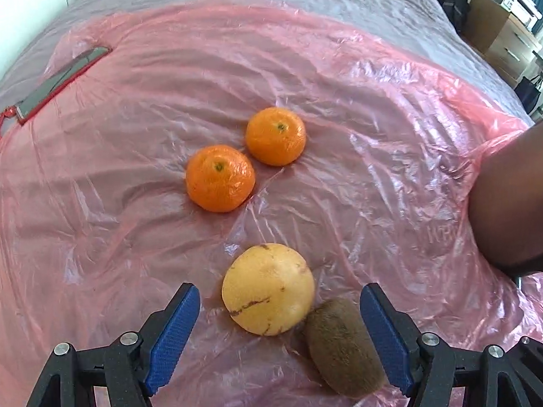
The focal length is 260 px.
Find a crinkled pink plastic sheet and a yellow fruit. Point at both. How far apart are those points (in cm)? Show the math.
Crinkled pink plastic sheet: pixel (88, 230), depth ≈ 13.9 cm
Yellow fruit: pixel (267, 290), depth ≈ 12.3 cm
Difference in the image plane ≈ 12.7 cm
Depth difference = 13.9 - 12.3 = 1.6 cm
Straight-line distance = √(difference in the image plane² + depth difference²) = √(12.7² + 1.6²) = 12.8 cm
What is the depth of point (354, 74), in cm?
21.2
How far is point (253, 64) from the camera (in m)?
0.205
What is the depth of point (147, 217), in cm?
15.4
